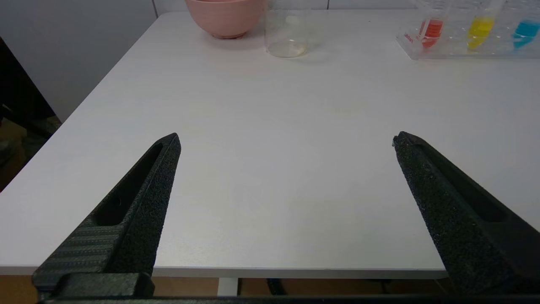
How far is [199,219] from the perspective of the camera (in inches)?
9.52

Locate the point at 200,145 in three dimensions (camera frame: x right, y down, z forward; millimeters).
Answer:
(-76, -6, 311)

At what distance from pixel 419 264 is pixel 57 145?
39.3 cm

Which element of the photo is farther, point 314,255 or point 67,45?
point 67,45

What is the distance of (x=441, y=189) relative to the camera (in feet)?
0.288

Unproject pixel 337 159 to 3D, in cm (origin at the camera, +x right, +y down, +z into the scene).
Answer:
(7.4, 1.0, 28.8)

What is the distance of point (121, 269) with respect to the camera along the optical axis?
0.069 meters

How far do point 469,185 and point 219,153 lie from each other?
0.245 meters

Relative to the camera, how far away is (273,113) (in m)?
0.346

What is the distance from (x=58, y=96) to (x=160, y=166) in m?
0.967

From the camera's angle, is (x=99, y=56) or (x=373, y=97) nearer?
(x=373, y=97)

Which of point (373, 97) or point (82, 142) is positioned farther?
point (373, 97)

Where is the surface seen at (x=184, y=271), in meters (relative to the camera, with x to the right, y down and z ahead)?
(-0.066, 0.096, 0.215)

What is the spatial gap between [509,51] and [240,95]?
0.438 meters

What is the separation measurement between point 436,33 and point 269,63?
11.23 inches

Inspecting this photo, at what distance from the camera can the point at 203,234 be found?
23.2 centimetres

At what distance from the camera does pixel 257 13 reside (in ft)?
1.563

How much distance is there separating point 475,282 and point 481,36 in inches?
20.20

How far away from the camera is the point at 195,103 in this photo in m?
0.369

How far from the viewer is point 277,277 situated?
21.3cm

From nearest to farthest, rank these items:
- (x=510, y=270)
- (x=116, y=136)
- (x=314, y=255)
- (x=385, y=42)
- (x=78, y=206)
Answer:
1. (x=510, y=270)
2. (x=314, y=255)
3. (x=78, y=206)
4. (x=116, y=136)
5. (x=385, y=42)

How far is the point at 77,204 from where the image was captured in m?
0.258

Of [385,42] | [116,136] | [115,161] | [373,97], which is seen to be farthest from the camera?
[385,42]
